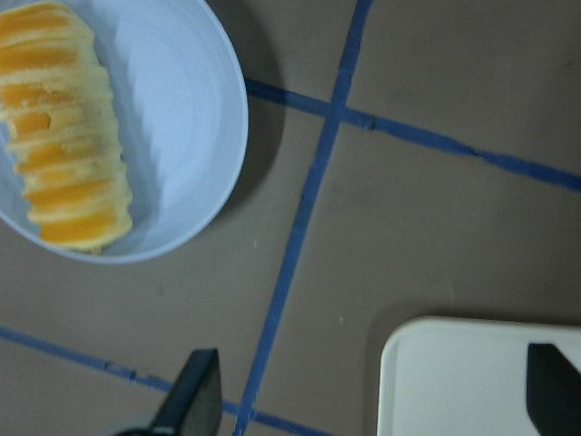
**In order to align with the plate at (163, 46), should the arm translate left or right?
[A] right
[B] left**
[B] left

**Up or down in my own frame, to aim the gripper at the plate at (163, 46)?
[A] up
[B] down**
[A] up

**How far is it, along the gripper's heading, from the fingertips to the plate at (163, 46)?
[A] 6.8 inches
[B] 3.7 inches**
[A] 6.8 inches

